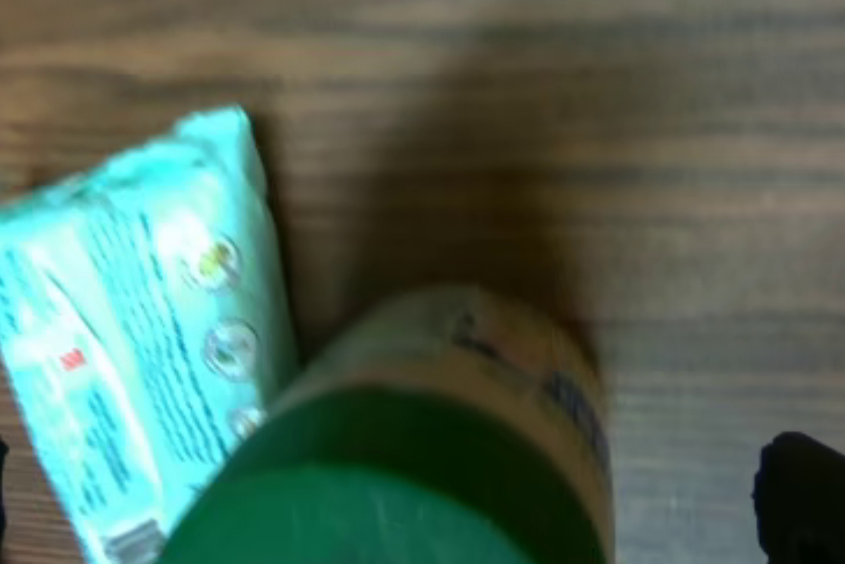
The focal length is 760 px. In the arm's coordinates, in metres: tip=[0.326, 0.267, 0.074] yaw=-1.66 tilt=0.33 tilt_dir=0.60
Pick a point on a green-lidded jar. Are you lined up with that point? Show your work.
Green-lidded jar: pixel (412, 495)
Where the gripper would land: (395, 467)
Gap right in the picture ≈ 0.003 m
Gap up in the picture ≈ -0.001 m
Picture right, in the arm's axes = (cos(yaw), sin(yaw)) = (cos(-1.66), sin(-1.66)) = (-0.089, -0.996)
Picture up, in the arm's axes = (-sin(yaw), cos(yaw)) = (0.996, -0.089)
Move = gap right × picture right + gap up × picture up = 0.003 × (-0.089, -0.996) + (-0.001) × (0.996, -0.089) = (-0.001, -0.003) m
Target = tip + move = (0.326, 0.267) + (-0.001, -0.003) = (0.325, 0.264) m
Distance to move = √((-0.001)² + (-0.003)²) = 0.003 m
Lined up (within 0.02 m)? 0.003 < 0.02, so yes
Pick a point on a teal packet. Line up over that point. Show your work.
Teal packet: pixel (128, 256)
Where the gripper would land: (395, 467)
Gap right in the picture ≈ -0.070 m
Gap up in the picture ≈ 0.010 m
Picture right, in the arm's axes = (cos(yaw), sin(yaw)) = (cos(-1.66), sin(-1.66)) = (-0.089, -0.996)
Picture up, in the arm's axes = (-sin(yaw), cos(yaw)) = (0.996, -0.089)
Move = gap right × picture right + gap up × picture up = -0.070 × (-0.089, -0.996) + 0.010 × (0.996, -0.089) = (0.016, 0.069) m
Target = tip + move = (0.326, 0.267) + (0.016, 0.069) = (0.342, 0.336) m
Distance to move = √(0.016² + 0.069²) = 0.071 m
Lined up to begin with (within 0.02 m)? 0.071 ≥ 0.02, so no
